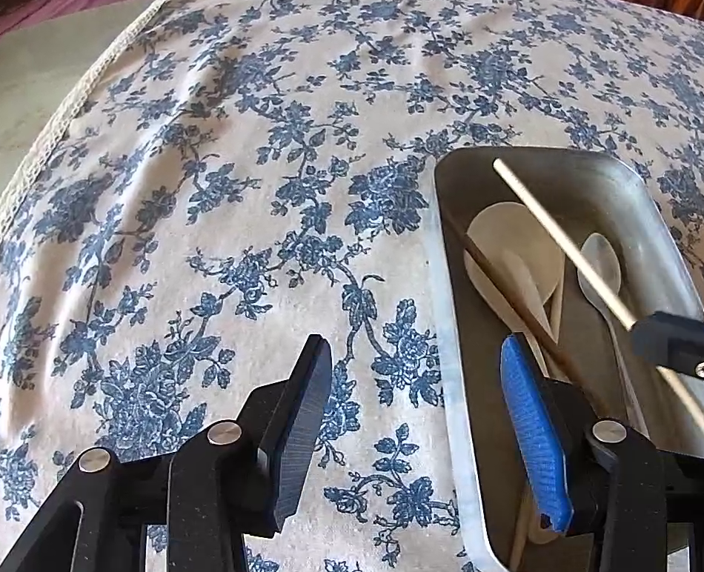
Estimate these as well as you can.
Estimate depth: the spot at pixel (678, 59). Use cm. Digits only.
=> 41.2
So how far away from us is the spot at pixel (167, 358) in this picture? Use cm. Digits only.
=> 22.5
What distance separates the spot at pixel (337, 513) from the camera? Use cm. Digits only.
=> 18.0
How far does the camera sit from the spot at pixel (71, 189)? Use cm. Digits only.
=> 29.8
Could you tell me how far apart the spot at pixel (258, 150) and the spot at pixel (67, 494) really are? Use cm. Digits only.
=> 28.3
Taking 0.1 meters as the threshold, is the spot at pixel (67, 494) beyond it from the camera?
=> no
